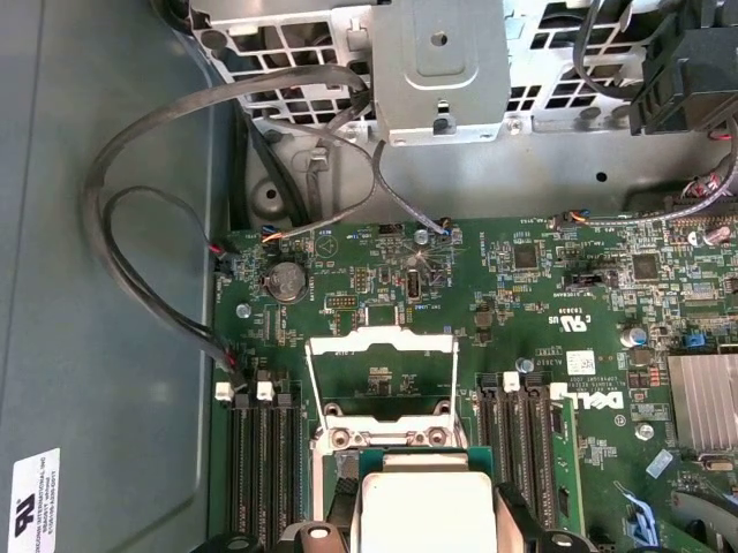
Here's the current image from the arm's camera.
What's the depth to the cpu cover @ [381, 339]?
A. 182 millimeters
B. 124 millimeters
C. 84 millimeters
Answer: A. 182 millimeters
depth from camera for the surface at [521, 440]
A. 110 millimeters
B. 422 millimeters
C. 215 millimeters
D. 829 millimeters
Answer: C. 215 millimeters
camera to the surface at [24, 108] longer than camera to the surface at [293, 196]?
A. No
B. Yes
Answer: A. No
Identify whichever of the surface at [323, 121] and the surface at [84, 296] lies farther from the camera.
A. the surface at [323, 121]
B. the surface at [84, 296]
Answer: A. the surface at [323, 121]
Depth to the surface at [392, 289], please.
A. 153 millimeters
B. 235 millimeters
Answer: B. 235 millimeters
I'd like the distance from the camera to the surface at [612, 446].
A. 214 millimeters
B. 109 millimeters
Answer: A. 214 millimeters
